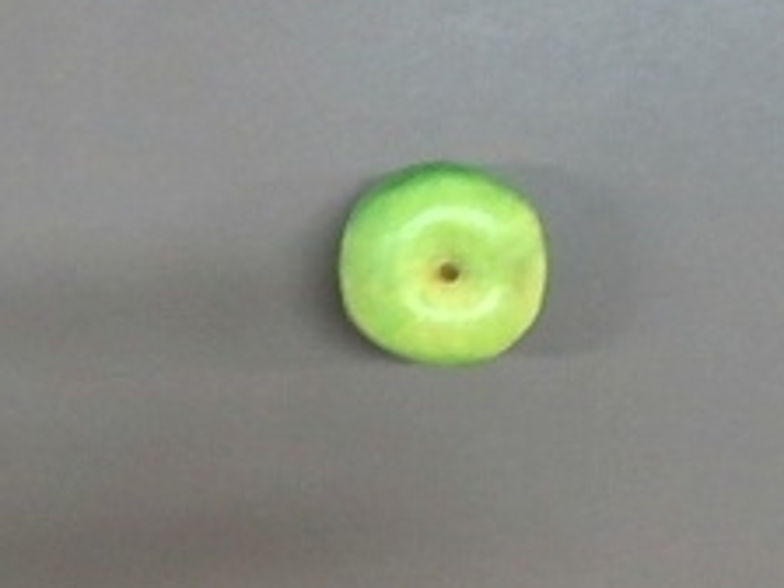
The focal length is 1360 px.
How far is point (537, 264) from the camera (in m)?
0.51
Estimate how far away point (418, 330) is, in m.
0.51
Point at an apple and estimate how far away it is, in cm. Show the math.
Location: (442, 253)
Endpoints: (341, 262), (544, 262)
Span in pixels = 544 - 341 = 203 px
Physical span ≈ 7.6 cm
Distance from the camera = focal length · physical span / span in pixels = 1360 · 7.6 / 203 = 50.9 cm
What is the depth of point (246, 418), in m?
0.59
